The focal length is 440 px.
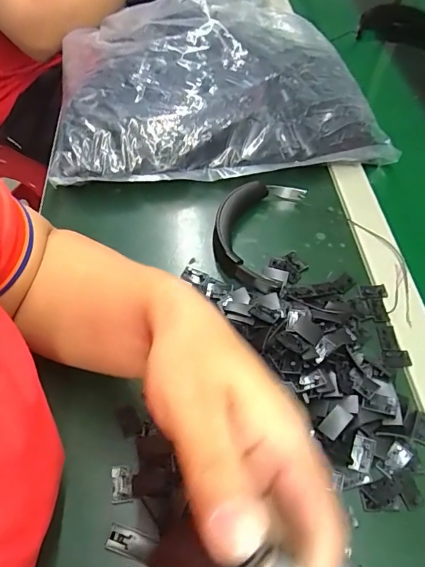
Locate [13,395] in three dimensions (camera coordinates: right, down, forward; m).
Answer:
(-0.102, 0.057, 0.213)

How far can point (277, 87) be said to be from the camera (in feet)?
1.74

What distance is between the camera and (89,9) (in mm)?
847

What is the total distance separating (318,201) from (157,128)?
20.3cm

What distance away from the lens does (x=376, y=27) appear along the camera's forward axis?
840 millimetres

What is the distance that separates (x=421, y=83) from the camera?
0.89 m

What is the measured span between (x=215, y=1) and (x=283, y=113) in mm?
373

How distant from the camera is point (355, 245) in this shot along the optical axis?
0.48 meters

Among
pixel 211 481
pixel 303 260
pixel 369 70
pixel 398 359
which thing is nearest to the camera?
pixel 211 481

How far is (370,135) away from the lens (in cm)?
55.3

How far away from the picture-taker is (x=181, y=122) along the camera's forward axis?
49.1 cm

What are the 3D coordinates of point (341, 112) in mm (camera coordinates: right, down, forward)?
(155, -206, 548)

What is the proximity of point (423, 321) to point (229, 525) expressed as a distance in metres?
0.34

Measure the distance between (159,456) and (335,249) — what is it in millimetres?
283

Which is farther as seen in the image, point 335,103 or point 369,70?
point 369,70

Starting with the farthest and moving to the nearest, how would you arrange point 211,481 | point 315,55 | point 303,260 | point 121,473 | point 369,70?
point 369,70 → point 315,55 → point 303,260 → point 121,473 → point 211,481

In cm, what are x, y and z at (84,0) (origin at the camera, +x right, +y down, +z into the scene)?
(-24.3, -53.2, 83.4)

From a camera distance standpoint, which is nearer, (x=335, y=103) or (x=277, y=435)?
(x=277, y=435)

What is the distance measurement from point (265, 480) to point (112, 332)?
139 millimetres

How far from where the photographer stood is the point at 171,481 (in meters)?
0.31

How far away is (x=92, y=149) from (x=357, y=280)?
316mm

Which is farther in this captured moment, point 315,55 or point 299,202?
point 315,55

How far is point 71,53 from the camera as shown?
63.0 centimetres
